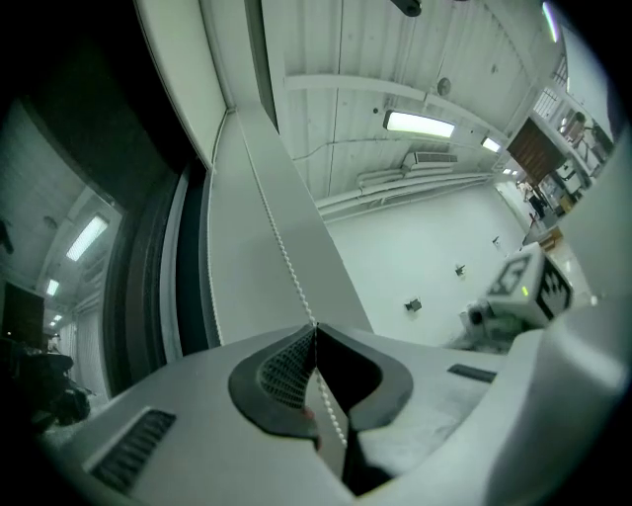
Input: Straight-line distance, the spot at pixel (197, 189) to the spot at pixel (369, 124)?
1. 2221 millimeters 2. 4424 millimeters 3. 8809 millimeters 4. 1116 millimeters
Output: 1. 2221 millimeters
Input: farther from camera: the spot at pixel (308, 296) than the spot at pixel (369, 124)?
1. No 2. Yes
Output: 1. No
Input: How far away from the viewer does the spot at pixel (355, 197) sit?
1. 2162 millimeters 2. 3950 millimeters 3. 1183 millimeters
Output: 1. 2162 millimeters
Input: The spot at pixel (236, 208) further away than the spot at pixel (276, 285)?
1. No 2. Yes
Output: 2. Yes
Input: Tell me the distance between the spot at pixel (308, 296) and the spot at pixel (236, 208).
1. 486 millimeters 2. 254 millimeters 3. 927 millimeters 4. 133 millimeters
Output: 2. 254 millimeters
